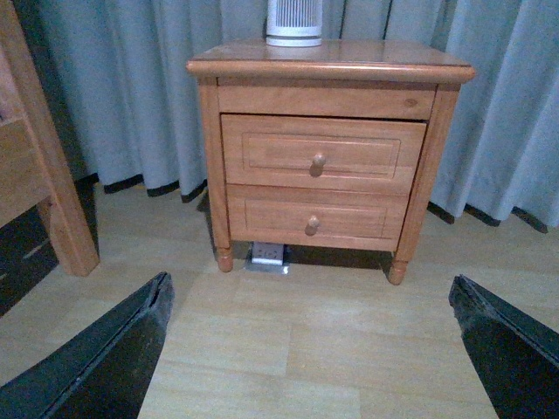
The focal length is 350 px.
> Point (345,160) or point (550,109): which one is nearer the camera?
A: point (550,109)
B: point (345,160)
B
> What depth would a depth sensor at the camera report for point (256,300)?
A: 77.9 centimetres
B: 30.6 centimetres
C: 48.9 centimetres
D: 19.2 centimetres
A
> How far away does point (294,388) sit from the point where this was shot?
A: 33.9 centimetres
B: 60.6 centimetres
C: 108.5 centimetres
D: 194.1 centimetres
B
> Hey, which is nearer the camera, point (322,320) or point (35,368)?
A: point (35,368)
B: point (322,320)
A
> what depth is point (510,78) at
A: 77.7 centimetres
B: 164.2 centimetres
A
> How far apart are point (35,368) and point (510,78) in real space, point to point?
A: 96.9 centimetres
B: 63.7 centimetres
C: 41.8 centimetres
A
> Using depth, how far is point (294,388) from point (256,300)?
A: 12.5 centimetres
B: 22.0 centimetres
B
